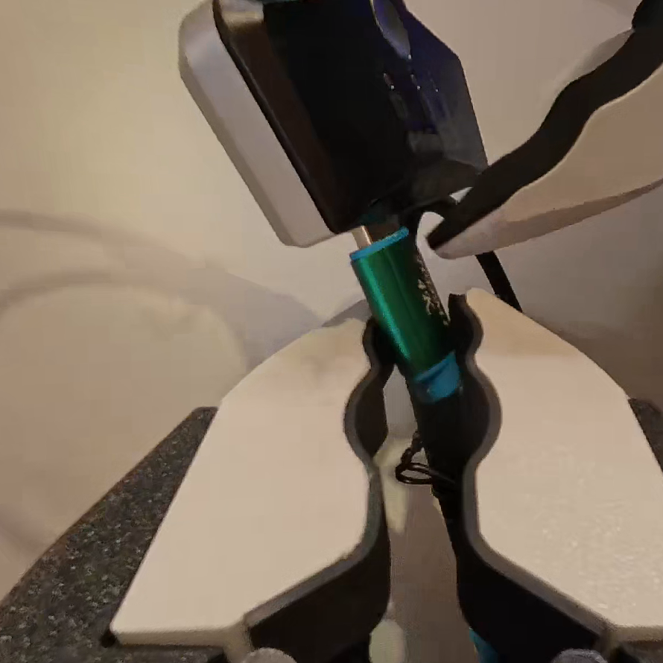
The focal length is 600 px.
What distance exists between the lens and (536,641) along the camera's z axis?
6.5 cm

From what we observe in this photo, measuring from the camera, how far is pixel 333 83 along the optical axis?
0.103m

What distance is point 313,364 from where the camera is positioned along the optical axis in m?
0.105

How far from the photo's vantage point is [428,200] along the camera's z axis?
0.124m

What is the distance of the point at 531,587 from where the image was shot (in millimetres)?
64

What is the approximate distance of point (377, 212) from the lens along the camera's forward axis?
0.354ft

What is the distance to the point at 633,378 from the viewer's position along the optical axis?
227 millimetres

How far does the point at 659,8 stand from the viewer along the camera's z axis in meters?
0.105

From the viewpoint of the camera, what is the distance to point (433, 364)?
0.365ft
